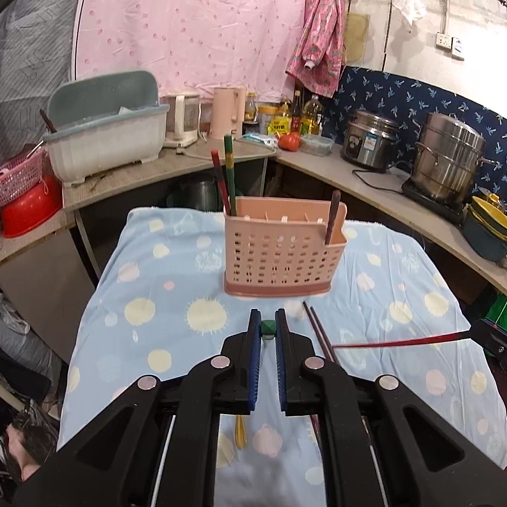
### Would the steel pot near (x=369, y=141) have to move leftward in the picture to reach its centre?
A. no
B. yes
B

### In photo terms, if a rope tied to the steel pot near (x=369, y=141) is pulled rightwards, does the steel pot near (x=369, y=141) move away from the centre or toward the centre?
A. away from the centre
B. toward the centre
A

